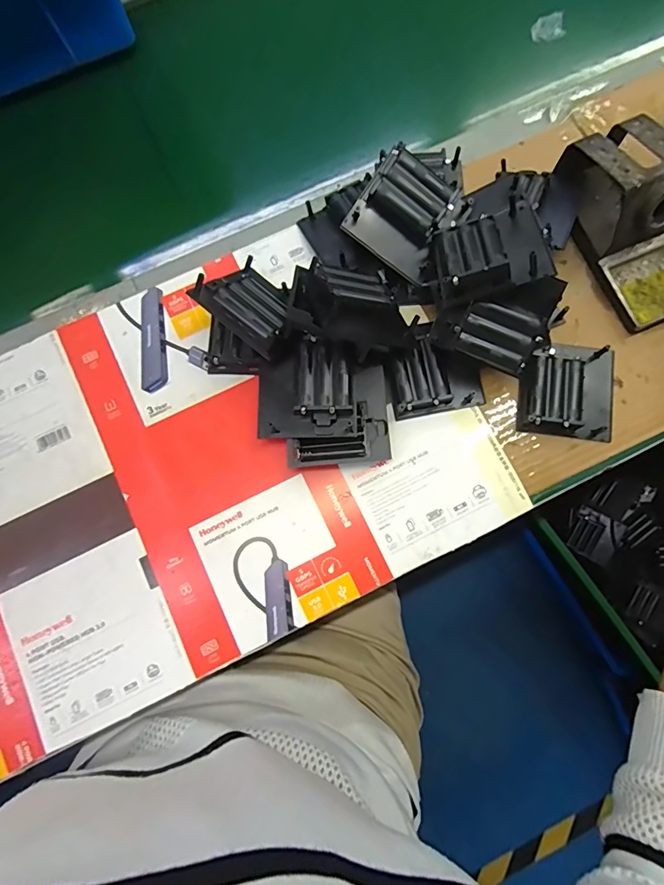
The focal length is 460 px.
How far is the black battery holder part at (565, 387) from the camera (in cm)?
37.8
